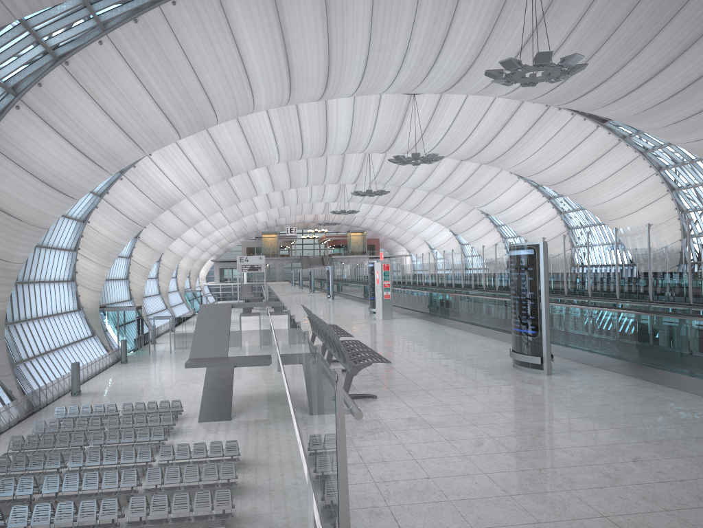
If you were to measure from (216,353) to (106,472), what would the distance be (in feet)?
31.8

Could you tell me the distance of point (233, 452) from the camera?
20.6 m

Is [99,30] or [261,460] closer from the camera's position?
[261,460]

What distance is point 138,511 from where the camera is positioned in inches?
612

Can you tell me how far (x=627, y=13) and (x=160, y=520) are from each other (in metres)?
28.4

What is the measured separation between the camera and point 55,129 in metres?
26.3

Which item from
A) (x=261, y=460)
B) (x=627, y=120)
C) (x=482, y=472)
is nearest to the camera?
(x=482, y=472)

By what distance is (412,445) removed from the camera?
530 cm

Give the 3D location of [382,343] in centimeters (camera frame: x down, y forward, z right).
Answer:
(168, 1289, 65)

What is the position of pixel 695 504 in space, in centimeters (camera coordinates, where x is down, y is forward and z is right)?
(151, 384, 217)

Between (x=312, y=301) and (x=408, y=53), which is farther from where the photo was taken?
(x=312, y=301)

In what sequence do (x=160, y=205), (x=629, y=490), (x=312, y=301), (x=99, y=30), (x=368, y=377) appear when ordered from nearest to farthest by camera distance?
(x=629, y=490)
(x=368, y=377)
(x=99, y=30)
(x=312, y=301)
(x=160, y=205)

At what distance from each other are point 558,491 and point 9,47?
23964mm

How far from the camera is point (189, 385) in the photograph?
120 feet

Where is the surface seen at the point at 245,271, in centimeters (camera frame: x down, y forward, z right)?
(44, 3399, -592)

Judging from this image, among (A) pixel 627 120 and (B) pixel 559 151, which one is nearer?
(A) pixel 627 120

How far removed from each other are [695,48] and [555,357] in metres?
26.8

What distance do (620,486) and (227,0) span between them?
978 inches

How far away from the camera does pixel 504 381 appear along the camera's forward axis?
8200 millimetres

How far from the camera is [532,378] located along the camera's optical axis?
8344mm

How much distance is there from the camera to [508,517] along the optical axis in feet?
12.2

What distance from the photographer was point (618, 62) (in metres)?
31.2

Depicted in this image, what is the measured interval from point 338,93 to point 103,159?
1294 centimetres
